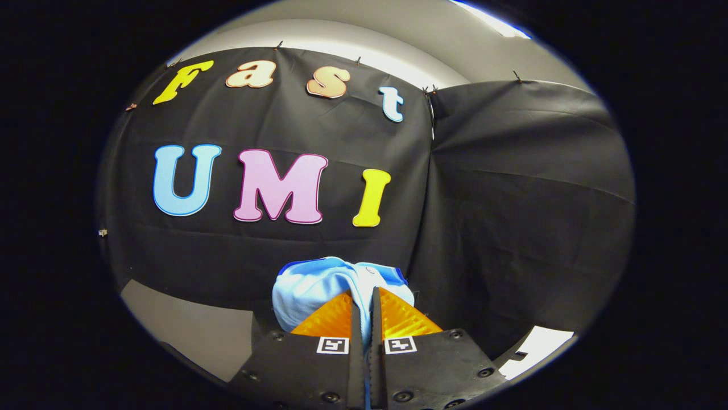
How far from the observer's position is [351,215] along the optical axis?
809 mm

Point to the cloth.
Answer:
(318,285)

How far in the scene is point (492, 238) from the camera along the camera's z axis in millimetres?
701

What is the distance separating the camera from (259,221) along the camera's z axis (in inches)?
24.11

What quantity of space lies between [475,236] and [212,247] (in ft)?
3.715

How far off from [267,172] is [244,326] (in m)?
0.581

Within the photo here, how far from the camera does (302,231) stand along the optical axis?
0.705m

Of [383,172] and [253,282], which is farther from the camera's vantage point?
[383,172]

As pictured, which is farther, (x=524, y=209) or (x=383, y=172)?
(x=383, y=172)

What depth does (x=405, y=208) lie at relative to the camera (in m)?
0.959

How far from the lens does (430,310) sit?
892 millimetres

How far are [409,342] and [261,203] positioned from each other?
2.280 ft

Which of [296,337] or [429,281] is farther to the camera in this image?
[429,281]

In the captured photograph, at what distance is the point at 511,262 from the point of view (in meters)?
0.600

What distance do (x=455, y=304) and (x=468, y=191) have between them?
0.676 m

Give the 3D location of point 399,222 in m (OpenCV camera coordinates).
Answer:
(0.164, 0.058, 0.951)

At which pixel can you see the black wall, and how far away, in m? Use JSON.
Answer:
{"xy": [512, 199], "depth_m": 0.633}

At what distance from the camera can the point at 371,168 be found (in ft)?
2.743

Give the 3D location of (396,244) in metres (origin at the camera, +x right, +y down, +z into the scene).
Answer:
(0.152, 0.189, 0.958)

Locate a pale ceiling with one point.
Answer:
(352, 28)
